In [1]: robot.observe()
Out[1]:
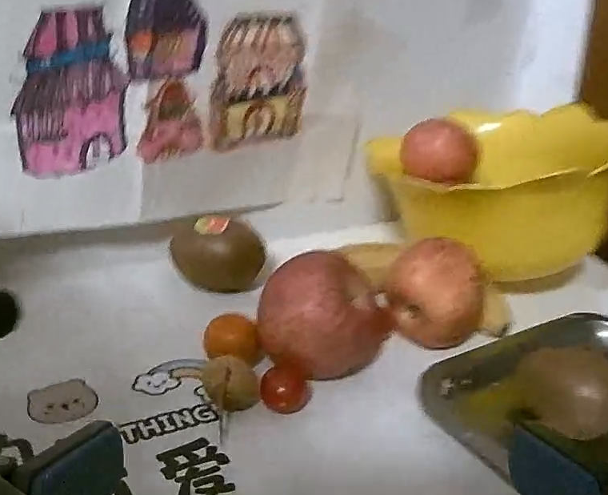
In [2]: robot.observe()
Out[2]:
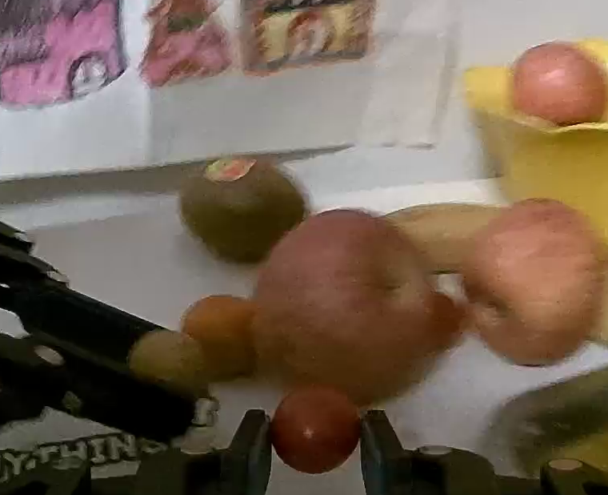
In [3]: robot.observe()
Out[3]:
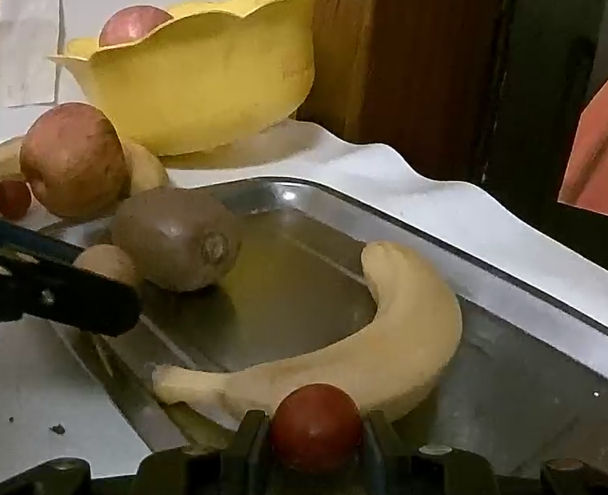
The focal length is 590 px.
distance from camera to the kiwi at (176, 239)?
26cm.

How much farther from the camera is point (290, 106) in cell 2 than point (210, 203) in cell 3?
7cm.

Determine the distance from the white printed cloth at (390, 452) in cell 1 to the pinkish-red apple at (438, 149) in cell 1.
27cm.

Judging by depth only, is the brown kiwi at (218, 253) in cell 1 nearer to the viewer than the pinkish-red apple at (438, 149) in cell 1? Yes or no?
Yes.

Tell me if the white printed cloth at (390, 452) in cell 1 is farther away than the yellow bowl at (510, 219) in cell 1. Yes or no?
No.

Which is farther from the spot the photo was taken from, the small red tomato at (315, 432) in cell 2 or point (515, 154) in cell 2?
Point (515, 154) in cell 2.

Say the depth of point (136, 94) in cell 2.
30cm.

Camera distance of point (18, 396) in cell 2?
12cm.

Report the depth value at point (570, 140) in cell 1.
49cm.

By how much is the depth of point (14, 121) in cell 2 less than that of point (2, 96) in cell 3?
16cm.

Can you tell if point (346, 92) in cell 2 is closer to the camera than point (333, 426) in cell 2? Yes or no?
No.

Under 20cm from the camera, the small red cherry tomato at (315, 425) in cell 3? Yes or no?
Yes.

